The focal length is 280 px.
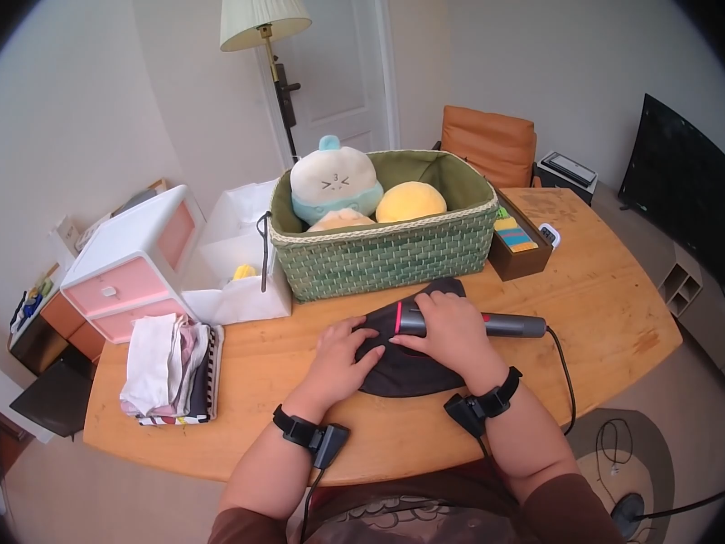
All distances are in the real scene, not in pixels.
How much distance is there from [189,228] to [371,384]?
509mm

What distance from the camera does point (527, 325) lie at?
0.36 metres

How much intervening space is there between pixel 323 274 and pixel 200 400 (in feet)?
1.01

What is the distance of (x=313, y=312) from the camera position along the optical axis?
20.42 inches

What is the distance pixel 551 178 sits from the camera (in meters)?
1.30

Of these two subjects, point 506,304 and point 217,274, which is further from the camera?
point 217,274

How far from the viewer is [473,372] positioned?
0.32 m

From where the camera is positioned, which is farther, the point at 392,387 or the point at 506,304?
the point at 506,304

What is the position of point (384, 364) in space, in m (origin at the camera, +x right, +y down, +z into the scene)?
(0.034, 0.137, 0.398)

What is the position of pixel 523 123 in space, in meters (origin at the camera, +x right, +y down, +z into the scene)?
(0.889, -0.833, 1.192)

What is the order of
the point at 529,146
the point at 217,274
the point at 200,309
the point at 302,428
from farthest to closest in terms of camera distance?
the point at 529,146 → the point at 217,274 → the point at 200,309 → the point at 302,428

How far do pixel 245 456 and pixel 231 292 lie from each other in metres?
0.27

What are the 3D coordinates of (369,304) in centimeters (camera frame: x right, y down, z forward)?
(1.3, 6.1, 52.4)

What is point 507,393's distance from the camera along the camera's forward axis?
0.968 feet

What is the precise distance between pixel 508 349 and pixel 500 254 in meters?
0.20

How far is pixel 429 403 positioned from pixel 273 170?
1.47 metres

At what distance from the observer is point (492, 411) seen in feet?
0.99

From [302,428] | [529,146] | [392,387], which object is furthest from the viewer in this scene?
[529,146]

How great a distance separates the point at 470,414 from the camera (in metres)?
0.32

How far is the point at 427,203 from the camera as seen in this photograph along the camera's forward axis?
553 millimetres

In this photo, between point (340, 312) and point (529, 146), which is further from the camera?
point (529, 146)

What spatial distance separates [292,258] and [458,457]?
1.341 feet

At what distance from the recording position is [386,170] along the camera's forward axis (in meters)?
0.63
